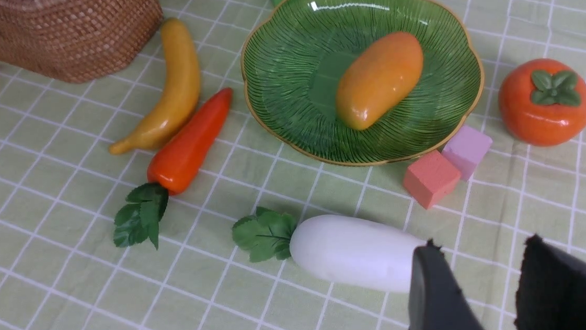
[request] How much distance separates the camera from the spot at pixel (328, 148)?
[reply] 491 mm
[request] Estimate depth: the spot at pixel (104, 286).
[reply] 437 mm
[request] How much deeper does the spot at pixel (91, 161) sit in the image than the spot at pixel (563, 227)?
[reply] 67 mm
